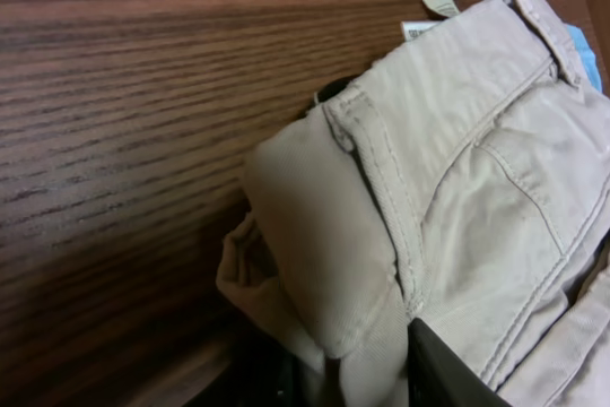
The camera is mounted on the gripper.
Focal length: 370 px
Measured only along the gripper's pointing direction, how far away from the fingertips is the beige shorts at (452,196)? In inches, please.
1.9 inches
pointing at the beige shorts: required horizontal and vertical move
In inches, please.
right 1.5 inches and up 0.8 inches
